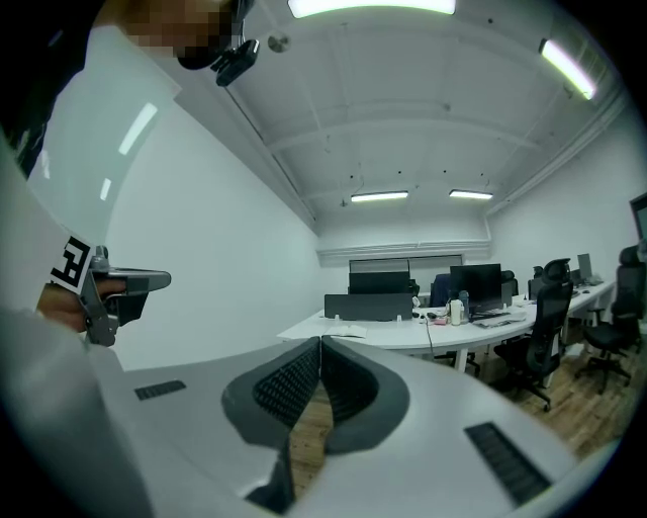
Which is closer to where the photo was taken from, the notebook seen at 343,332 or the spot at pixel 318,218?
The notebook seen at 343,332, I think.
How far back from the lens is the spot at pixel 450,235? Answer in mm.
It's about 3484 millimetres away.
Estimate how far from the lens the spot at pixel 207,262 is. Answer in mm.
It's about 1068 millimetres away.
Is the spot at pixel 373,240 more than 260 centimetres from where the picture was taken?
yes
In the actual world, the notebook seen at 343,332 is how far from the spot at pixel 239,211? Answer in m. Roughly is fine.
My estimate is 1.52 metres.
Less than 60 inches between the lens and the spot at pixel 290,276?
no
